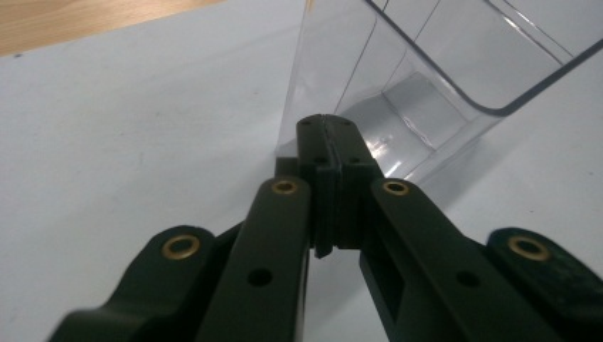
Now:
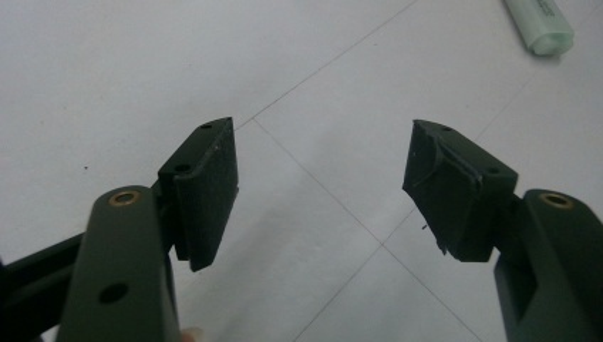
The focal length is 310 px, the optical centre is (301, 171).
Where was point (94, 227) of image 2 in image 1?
on the gripper
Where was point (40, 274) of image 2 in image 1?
on the gripper
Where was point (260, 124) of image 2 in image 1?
out of view
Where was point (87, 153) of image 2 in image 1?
out of view
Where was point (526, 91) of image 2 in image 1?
out of view
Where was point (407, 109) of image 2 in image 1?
out of view
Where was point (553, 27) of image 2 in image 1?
out of view
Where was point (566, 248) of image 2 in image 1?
on the gripper
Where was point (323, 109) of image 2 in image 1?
out of view
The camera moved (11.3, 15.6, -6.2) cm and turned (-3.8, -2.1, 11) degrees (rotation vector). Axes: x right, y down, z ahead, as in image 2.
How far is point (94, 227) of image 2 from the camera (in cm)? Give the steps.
In image 1: it moves with the camera, so can't triangulate
Depth ≈ 6.5 cm
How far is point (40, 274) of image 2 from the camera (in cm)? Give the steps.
In image 1: it moves with the camera, so can't triangulate
Depth ≈ 6.4 cm
